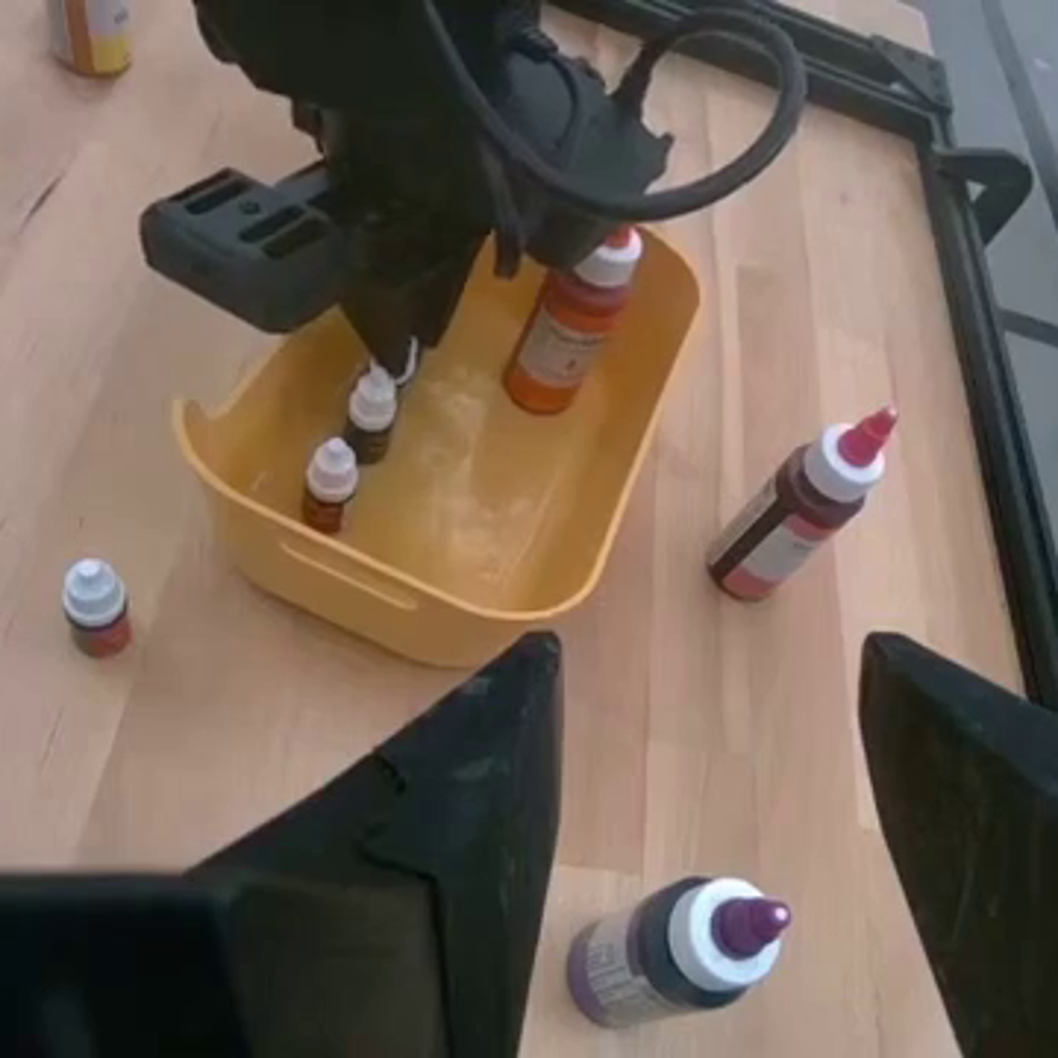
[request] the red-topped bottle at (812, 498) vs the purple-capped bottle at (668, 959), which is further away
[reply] I think the red-topped bottle.
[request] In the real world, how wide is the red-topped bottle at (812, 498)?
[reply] About 3.1 cm across.
